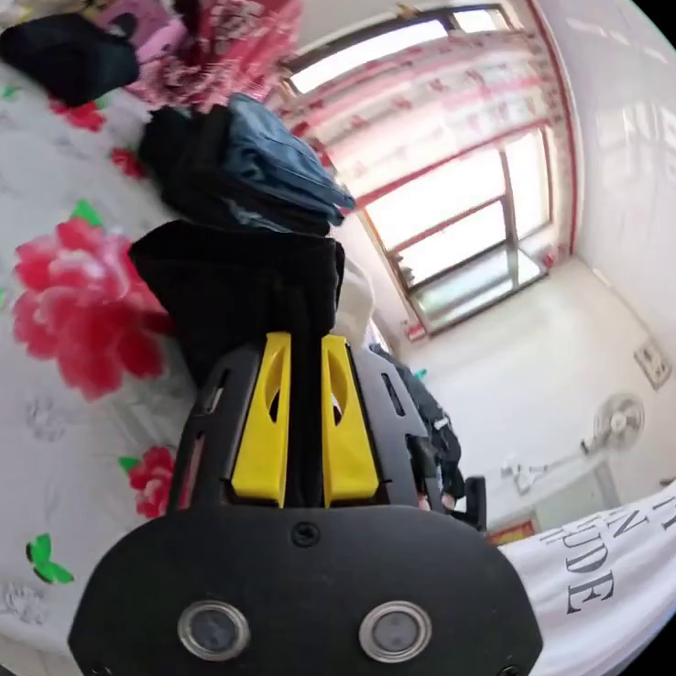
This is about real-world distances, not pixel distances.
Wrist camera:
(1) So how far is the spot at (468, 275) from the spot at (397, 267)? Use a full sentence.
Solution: Measured in 3D, the distance from the spot at (468, 275) to the spot at (397, 267) is 0.91m.
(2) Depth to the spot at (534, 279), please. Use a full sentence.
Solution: Relative to the camera, the spot at (534, 279) sits at a depth of 2.43m.
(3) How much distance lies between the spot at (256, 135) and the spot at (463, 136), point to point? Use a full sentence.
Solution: Measured in 3D, the distance from the spot at (256, 135) to the spot at (463, 136) is 1.94m.
